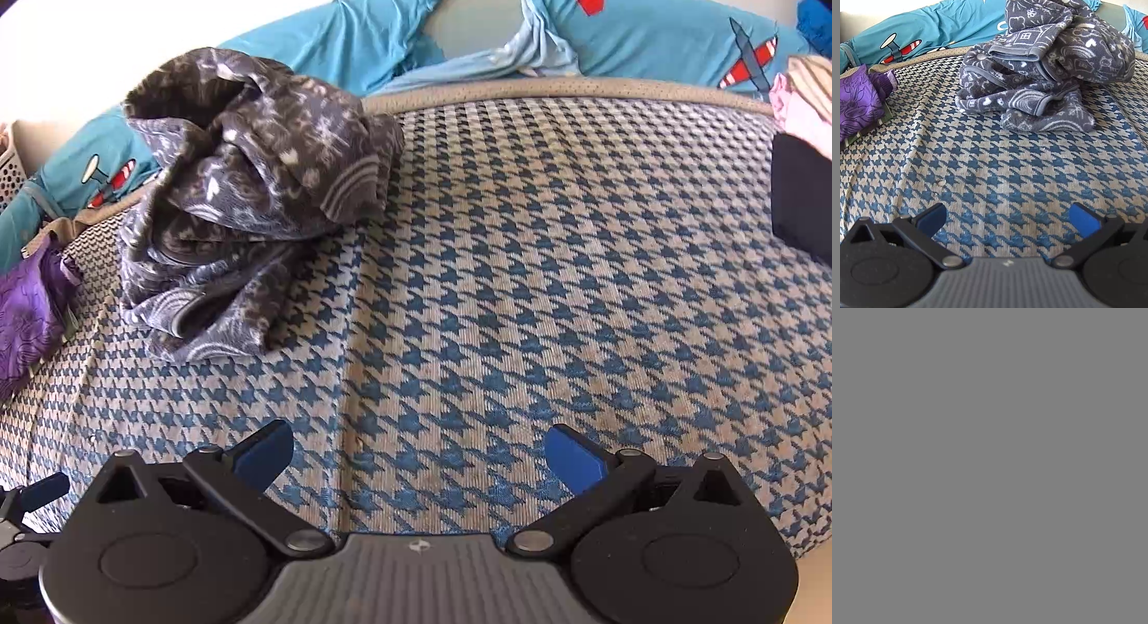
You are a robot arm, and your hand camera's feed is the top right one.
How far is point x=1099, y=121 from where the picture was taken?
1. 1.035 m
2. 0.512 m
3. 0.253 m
3
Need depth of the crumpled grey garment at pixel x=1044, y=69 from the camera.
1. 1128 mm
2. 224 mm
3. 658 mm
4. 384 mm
2
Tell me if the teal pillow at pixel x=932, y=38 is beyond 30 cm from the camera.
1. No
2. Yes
2
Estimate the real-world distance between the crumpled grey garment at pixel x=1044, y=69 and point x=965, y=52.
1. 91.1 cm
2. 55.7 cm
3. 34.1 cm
3
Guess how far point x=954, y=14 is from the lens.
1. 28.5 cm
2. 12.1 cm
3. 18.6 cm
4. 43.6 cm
4
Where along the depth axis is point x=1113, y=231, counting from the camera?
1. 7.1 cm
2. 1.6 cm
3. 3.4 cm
1
